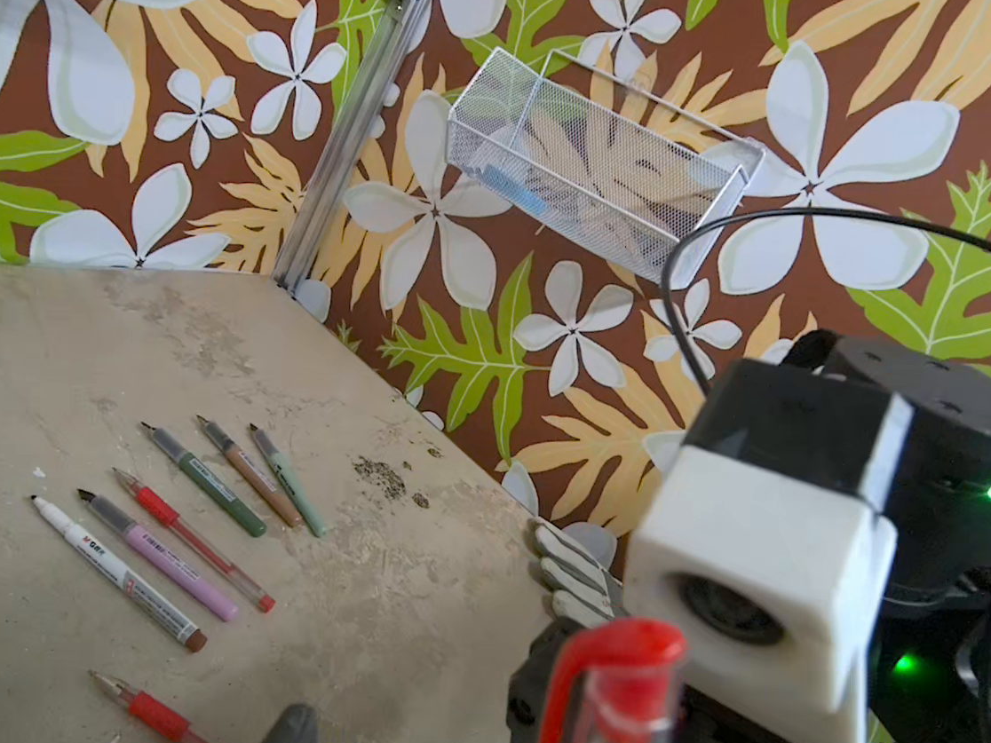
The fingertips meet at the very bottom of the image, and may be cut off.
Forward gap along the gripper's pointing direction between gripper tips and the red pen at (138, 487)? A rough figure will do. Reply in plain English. 10 inches ahead.
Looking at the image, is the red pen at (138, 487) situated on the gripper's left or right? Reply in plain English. Left!
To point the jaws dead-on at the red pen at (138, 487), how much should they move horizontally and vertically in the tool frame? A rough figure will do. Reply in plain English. Shift 8 inches left and 5 inches down.
